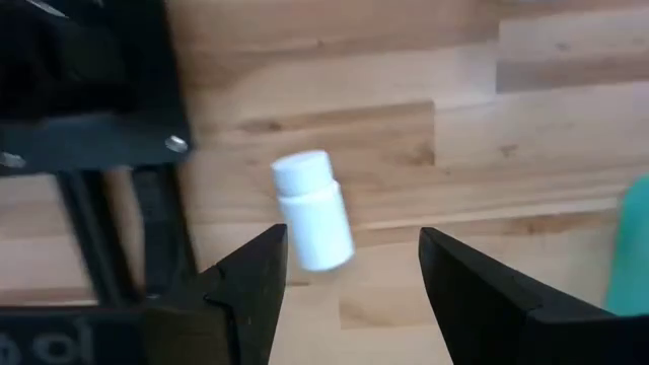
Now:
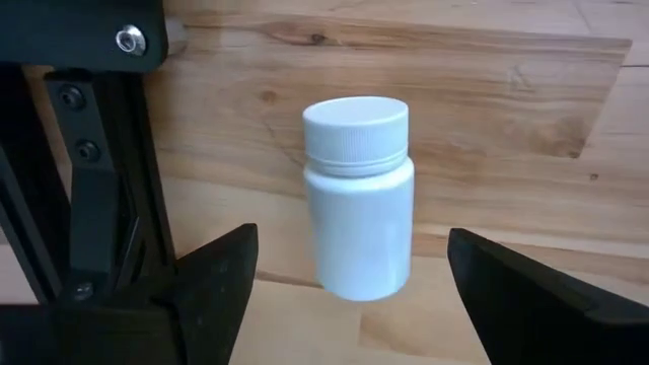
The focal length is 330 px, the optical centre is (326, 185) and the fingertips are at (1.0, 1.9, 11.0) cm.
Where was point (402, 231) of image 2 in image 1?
[340, 222]
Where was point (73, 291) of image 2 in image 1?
[145, 298]
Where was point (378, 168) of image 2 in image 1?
[318, 187]
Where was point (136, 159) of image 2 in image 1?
[176, 214]
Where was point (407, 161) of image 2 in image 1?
[333, 182]
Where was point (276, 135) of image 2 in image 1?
[259, 184]
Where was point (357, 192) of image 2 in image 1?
[311, 201]
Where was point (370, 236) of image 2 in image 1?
[323, 226]
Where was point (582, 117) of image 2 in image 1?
[425, 141]
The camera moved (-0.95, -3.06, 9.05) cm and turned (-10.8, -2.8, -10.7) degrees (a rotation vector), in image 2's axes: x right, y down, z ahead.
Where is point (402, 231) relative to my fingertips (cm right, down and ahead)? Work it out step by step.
Match in image 1: (340, 222)
Lens distortion: small
With the camera's turn undone = (340, 222) rotated by (10.8, 2.8, 10.7) degrees = (355, 163)
Disparity in y = 163 − 231 = -68 px
Pixels from centre = 163 − 185 = -22 px
Depth = (focal length × move down − pixels from centre × move ahead) ÷ disparity = (330 × (-3.06) − (-22) × 9.05) ÷ (-68) = (-1009.8 − (-199.1)) ÷ (-68) = -810.7 ÷ (-68) = 11.9 cm
Right of the camera = (x − centre x) × depth ÷ focal length = (402 − 326) × 11.9 ÷ 330 = 2.7 cm
Down from the camera = (y − centre y) × depth ÷ focal length = (231 − 185) × 11.9 ÷ 330 = 1.7 cm
Offset = (right, down, depth) − fingertips = (2.7, 1.7, 11.9) − (1.0, 1.9, 11.0) = (1.7, -0.2, 0.9) cm
Between the fingers? maybe
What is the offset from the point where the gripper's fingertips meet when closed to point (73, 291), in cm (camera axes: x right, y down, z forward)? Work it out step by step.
Match in image 1: (145, 298)
Lens distortion: small
With the camera's turn undone = (145, 298) rotated by (10.8, 2.8, 10.7) degrees = (160, 199)
Disparity in y = 199 − 291 = -92 px
Pixels from centre = 199 − 185 = 14 px
Depth = (focal length × move down − pixels from centre × move ahead) ÷ disparity = (330 × (-3.06) − 14 × 9.05) ÷ (-92) = (-1009.8 − 126.7) ÷ (-92) = -1136.5 ÷ (-92) = 12.4 cm
Right of the camera ≈ -9.7 cm
Down from the camera ≈ 4.0 cm
Offset = (right, down, depth) − fingertips = (-9.7, 4.0, 12.4) − (1.0, 1.9, 11.0) = (-10.7, 2.1, 1.4) cm
Between the fingers? no
